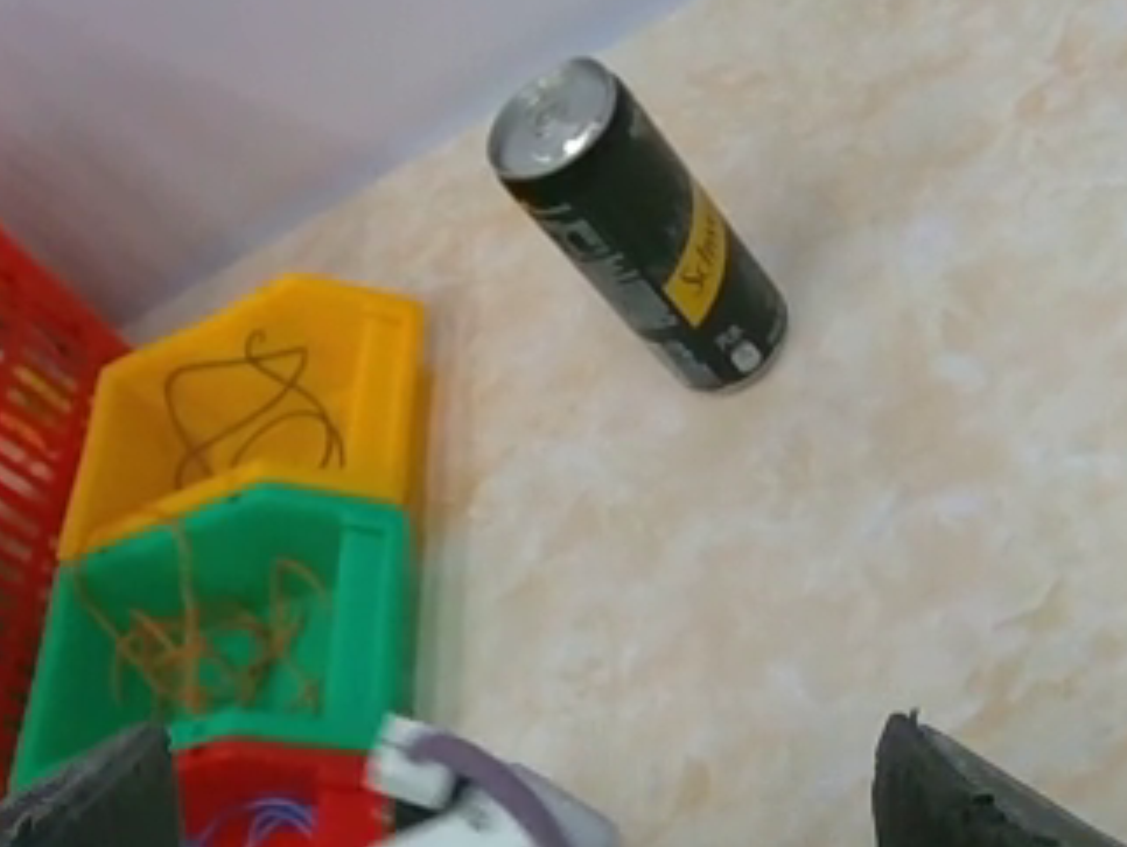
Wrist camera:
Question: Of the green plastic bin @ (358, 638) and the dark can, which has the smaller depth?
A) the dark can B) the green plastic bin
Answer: A

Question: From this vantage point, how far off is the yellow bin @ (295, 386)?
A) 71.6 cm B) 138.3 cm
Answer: A

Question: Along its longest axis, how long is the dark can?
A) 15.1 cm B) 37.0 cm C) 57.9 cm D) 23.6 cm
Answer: A

